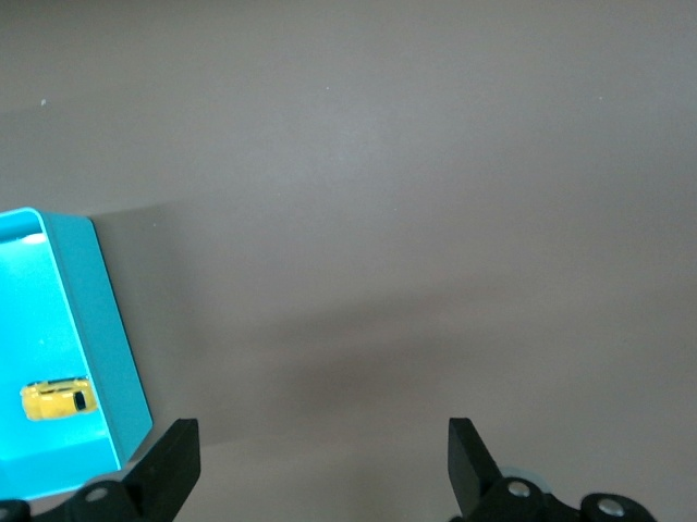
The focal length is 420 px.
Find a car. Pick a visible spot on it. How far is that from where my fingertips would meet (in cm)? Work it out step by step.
Where the fingertips would meet: at (325, 425), depth ≈ 16.4 cm
Car: at (60, 399), depth ≈ 52.9 cm
Ahead = object depth − fingertip depth = 52.9 − 16.4 = 36.5 cm
Right of the fingertips ≈ -35.8 cm
Down from the fingertips ≈ 10.7 cm
Distance = √(ahead² + right² + down²) = √(36.5² + (-35.8)² + 10.7²) = 52.2 cm
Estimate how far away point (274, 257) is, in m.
0.544
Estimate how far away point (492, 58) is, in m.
0.510
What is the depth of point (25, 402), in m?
0.529
